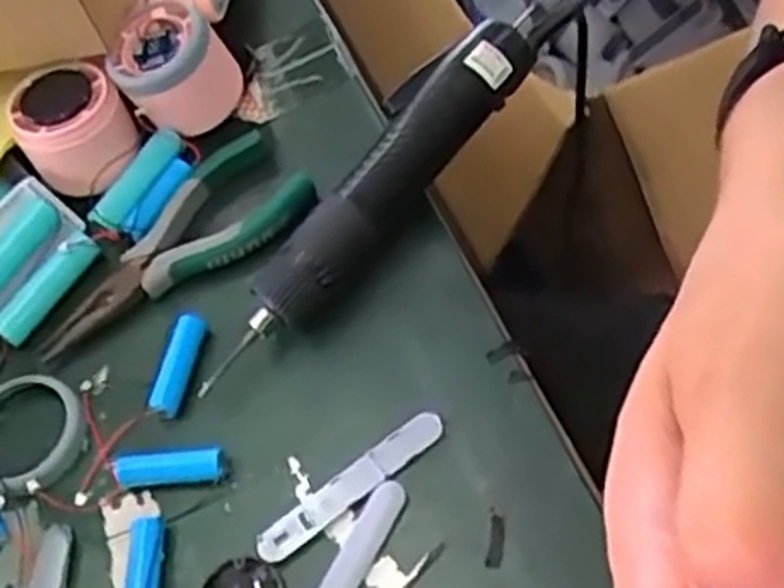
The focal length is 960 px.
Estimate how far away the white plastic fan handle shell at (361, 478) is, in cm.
42.4
